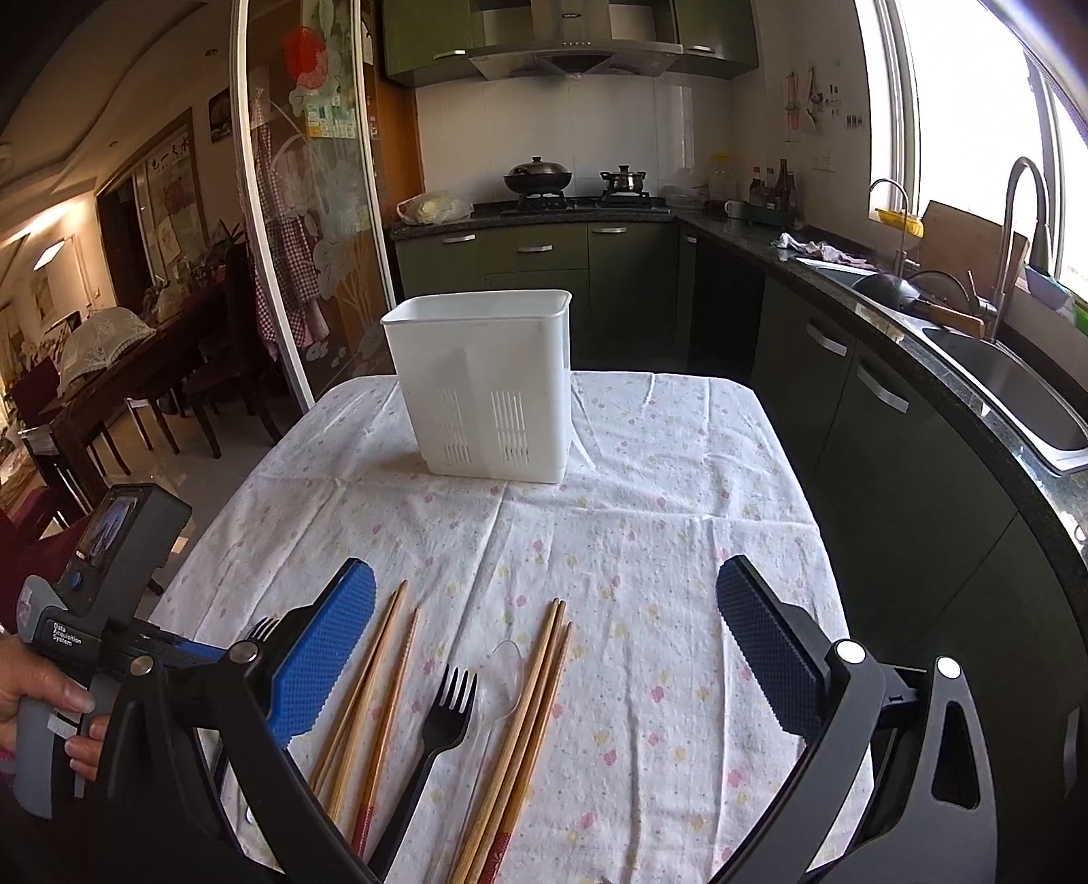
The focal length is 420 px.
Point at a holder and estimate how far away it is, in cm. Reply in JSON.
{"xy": [487, 381], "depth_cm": 31.3}
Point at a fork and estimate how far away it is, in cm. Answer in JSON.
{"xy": [443, 721], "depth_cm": 20.5}
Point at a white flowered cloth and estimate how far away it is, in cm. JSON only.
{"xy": [647, 545], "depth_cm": 30.5}
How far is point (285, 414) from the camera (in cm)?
198.1
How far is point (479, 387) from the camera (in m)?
0.32
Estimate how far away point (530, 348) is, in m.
0.29
